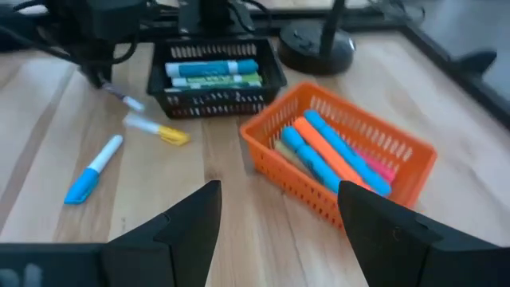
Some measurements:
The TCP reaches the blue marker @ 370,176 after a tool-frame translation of 95 mm right, 56 mm down and 117 mm forward.
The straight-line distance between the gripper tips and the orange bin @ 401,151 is 197 mm.
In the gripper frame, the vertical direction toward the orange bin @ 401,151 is down.
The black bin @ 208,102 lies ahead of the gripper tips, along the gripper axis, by 205 mm.
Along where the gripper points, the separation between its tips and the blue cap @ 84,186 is 119 mm.
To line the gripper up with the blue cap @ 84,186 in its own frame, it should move 175 mm left and 67 mm down.
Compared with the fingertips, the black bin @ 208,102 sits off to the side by 67 mm left.
